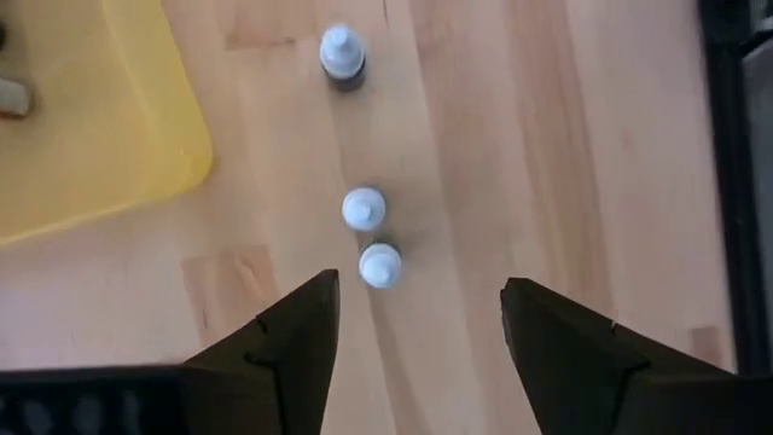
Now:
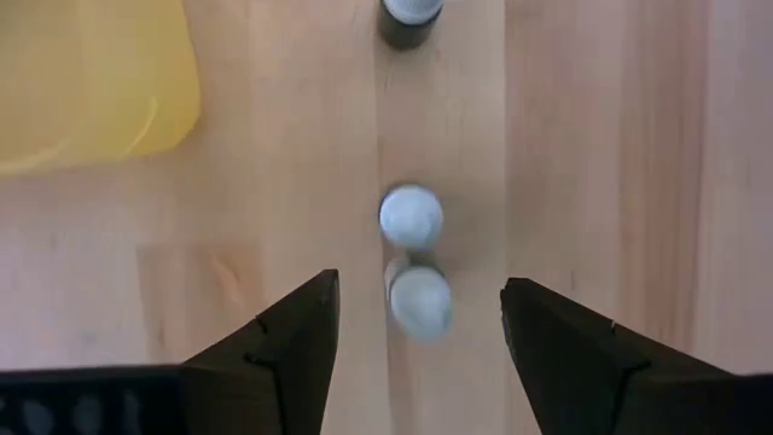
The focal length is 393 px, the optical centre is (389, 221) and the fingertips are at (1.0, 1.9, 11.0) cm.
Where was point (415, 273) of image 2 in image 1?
[373, 247]
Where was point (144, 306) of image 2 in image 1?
[191, 304]
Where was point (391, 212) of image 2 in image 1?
[350, 208]
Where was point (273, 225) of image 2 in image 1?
[275, 231]
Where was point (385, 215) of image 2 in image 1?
[346, 211]
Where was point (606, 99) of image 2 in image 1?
[504, 104]
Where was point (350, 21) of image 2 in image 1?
[308, 78]
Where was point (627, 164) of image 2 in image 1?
[529, 151]
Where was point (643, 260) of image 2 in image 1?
[556, 222]
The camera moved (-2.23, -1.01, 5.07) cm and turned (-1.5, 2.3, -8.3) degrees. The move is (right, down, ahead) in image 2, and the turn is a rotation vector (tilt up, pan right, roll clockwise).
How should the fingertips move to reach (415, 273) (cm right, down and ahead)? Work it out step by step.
Match in image 1: (373, 247)
Lens distortion: small
Corrected for the turn = (373, 247) rotated by (1.5, -2.3, 8.3) degrees = (354, 233)
Parallax in x = 354 − 415 = -61 px
Pixels from centre = 354 − 389 = -35 px
Depth = (focal length × move right − pixels from centre × move ahead) ÷ parallax = (393 × (-2.23) − (-35) × 5.07) ÷ (-61) = (-876.39 − (-177.45)) ÷ (-61) = -698.94 ÷ (-61) = 11.5 cm
Right of the camera = (x − centre x) × depth ÷ focal length = (415 − 389) × 11.5 ÷ 393 = 0.8 cm
Down from the camera = (y − centre y) × depth ÷ focal length = (273 − 221) × 11.5 ÷ 393 = 1.5 cm
From the fingertips = (right, down, depth) − fingertips = (0.8, 1.5, 11.5) − (1.0, 1.9, 11.0) = (-0.2, -0.4, 0.5) cm
Would closing now pinch that exact spot? maybe
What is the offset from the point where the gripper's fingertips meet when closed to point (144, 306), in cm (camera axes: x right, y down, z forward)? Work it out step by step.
Match in image 1: (191, 304)
Lens distortion: small
Corrected for the turn = (191, 304) rotated by (1.5, -2.3, 8.3) degrees = (162, 264)
Parallax in y = 264 − 306 = -42 px
Pixels from centre = 264 − 221 = 43 px
Depth = (focal length × move down − pixels from centre × move ahead) ÷ parallax = (393 × (-1.01) − 43 × 5.07) ÷ (-42) = (-396.93 − 218.01) ÷ (-42) = -614.94 ÷ (-42) = 14.6 cm
Right of the camera = (x − centre x) × depth ÷ focal length = (144 − 389) × 14.6 ÷ 393 = -9.1 cm
Down from the camera = (y − centre y) × depth ÷ focal length = (306 − 221) × 14.6 ÷ 393 = 3.2 cm
From the fingertips = (right, down, depth) − fingertips = (-9.1, 3.2, 14.6) − (1.0, 1.9, 11.0) = (-10.1, 1.3, 3.6) cm
Would closing now pinch that exact spot? no
